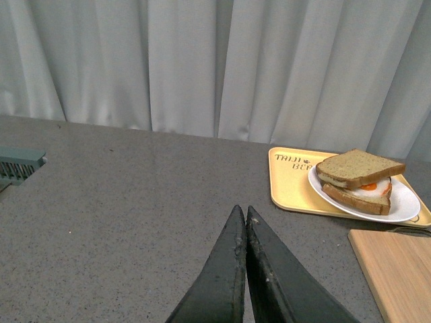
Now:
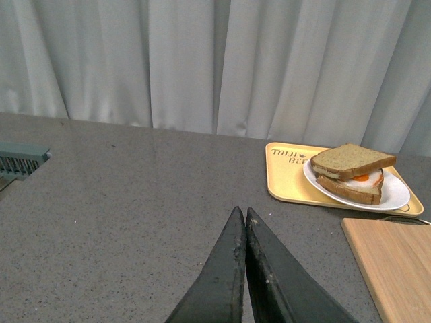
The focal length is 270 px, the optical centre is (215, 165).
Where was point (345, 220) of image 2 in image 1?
[352, 231]
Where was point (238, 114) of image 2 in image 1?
[240, 118]
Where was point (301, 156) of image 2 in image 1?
[305, 162]
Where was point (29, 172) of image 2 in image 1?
[24, 177]
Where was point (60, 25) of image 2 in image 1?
[56, 25]
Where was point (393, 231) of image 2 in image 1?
[403, 244]
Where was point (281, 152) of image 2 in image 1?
[285, 157]
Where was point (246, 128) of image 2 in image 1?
[248, 132]
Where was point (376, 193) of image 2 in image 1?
[385, 203]
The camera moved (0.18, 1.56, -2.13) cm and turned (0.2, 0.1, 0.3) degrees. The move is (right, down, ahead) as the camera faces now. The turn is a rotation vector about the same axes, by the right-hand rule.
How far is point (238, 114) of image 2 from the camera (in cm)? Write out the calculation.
Match in image 1: (240, 118)
Lens distortion: small
Without the rotation = (240, 118) rotated by (-0.2, -0.1, -0.3) degrees = (239, 119)
Parallax in y = 119 - 114 = 5 px, too small to triangulate
Depth by eye: about 72.3 cm
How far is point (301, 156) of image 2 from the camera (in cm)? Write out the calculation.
Match in image 1: (305, 162)
Lens distortion: small
Without the rotation = (305, 162) rotated by (-0.2, -0.1, -0.3) degrees = (304, 162)
Parallax in y = 162 - 156 = 6 px, too small to triangulate
Depth by eye: about 68.5 cm
